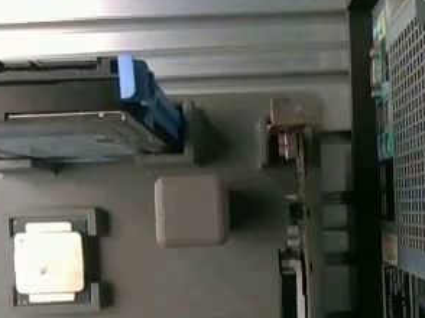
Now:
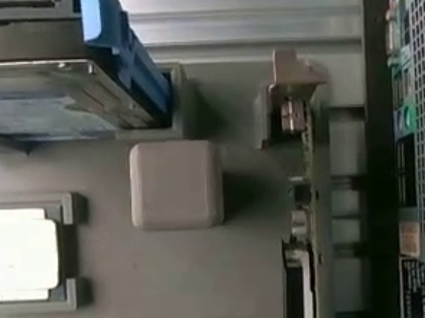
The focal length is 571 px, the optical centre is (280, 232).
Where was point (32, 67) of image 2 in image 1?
[78, 116]
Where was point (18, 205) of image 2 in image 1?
[48, 219]
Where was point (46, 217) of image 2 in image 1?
[73, 229]
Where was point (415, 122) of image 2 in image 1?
[393, 148]
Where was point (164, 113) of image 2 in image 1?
[176, 140]
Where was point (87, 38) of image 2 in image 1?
[124, 96]
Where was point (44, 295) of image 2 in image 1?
[71, 298]
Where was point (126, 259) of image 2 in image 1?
[142, 266]
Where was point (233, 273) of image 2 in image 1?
[236, 278]
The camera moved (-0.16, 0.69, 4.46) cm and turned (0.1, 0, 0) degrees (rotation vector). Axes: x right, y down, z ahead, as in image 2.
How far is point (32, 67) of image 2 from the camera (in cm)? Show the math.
Match in image 1: (78, 116)
Lens distortion: small
Without the rotation = (78, 116) rotated by (-0.1, 0, 0) degrees = (78, 117)
Shift in y = 117 − 67 = 50 px
Pixels from centre = 117 − 232 = -115 px
Depth = (focal length × move down − pixels from centre × move ahead) / shift = (571 × 0.69 − (-115) × 4.46) / 50 = (393.99 − (-512.9)) / 50 = 906.89 / 50 = 18.1 cm
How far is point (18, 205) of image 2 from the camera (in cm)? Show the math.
Match in image 1: (48, 219)
Lens distortion: small
Without the rotation = (48, 219) rotated by (-0.1, 0, 0) degrees = (48, 220)
Shift in x = 48 − 18 = 30 px
Pixels from centre = 48 − 280 = -232 px
Depth = (focal length × move right − pixels from centre × move ahead) / shift = (571 × (-0.16) − (-232) × 4.46) / 30 = (-91.36 − (-1034.72)) / 30 = 943.36 / 30 = 31.4 cm
